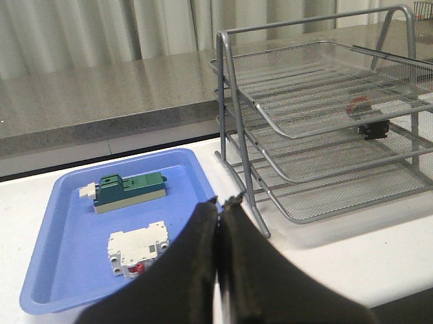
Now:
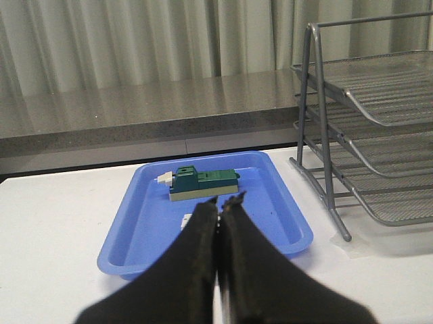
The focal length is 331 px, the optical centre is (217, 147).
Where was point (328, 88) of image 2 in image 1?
[241, 97]
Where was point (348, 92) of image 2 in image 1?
[257, 106]
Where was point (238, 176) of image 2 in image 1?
[165, 179]
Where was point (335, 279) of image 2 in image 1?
hidden
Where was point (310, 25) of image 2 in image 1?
[220, 32]
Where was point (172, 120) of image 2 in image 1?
[91, 122]
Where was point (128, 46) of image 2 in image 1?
[33, 31]
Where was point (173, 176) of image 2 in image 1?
[96, 187]
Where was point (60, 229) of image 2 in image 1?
out of view
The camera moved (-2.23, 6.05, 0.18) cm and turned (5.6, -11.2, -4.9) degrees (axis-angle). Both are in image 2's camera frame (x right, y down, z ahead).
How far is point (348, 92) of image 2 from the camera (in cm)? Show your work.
In image 1: (257, 106)
Lens distortion: small
Corrected for the turn = (257, 106) rotated by (-5.6, 11.2, 4.9) degrees = (327, 144)
Shift in y = 144 - 92 = 52 px
Pixels from centre = 144 - 147 = -3 px
Depth = (focal length × move down - pixels from centre × move ahead) / shift = (331 × 6.05 - (-3) × 0.18) / 52 = (2002.55 - (-0.54)) / 52 = 2003.09 / 52 = 38.5 cm
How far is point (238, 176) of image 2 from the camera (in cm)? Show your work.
In image 1: (165, 179)
Lens distortion: small
Corrected for the turn = (165, 179) rotated by (-5.6, 11.2, 4.9) degrees = (226, 210)
Shift in y = 210 - 176 = 34 px
Pixels from centre = 210 - 147 = 63 px
Depth = (focal length × move down - pixels from centre × move ahead) / shift = (331 × 6.05 - 63 × 0.18) / 34 = (2002.55 - 11.34) / 34 = 1991.21 / 34 = 58.6 cm
